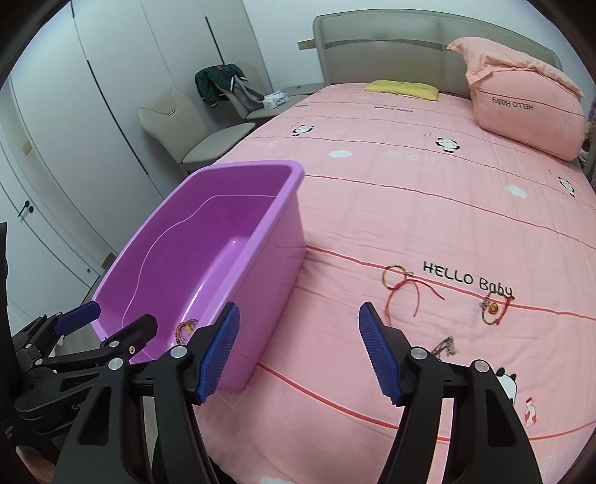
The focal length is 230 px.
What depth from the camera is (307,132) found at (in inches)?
33.23

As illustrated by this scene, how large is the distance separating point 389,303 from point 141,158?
5.121ft

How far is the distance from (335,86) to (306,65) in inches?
21.07

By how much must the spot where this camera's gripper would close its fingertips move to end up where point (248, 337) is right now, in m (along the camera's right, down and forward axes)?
(-0.069, 0.072, 0.152)

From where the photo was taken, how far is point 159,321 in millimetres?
366

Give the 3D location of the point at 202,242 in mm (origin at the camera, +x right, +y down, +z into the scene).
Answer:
(-206, -25, 453)

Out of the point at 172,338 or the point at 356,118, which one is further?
the point at 356,118

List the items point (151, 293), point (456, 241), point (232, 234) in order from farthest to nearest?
point (232, 234), point (456, 241), point (151, 293)

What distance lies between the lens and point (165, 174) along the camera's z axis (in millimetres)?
1311

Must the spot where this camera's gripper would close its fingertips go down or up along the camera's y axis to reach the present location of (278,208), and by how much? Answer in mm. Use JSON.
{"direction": "up", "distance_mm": 90}

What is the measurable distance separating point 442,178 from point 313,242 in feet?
1.332

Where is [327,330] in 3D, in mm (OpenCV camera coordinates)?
(43, 117, 339)

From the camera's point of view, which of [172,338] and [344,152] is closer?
[172,338]

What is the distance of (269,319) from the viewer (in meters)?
0.333

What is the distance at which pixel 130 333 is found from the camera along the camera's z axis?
11.4 centimetres

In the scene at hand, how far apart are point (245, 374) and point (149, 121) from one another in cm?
141.4

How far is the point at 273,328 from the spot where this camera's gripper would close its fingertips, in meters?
0.248

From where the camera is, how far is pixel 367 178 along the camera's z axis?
569 mm

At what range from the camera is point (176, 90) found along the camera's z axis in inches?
42.57

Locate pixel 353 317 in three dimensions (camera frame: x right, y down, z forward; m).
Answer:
(0.084, 0.099, 0.344)

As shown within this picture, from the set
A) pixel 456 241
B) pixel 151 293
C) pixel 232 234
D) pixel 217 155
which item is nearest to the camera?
pixel 151 293

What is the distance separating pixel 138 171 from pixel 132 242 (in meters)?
1.231

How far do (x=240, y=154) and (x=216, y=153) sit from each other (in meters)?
0.318

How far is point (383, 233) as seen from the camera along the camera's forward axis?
1.448 feet

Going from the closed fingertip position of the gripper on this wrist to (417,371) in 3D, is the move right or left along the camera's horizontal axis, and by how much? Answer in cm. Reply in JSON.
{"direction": "right", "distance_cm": 4.1}

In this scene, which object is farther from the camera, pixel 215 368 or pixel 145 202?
pixel 145 202

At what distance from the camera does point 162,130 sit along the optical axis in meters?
1.031
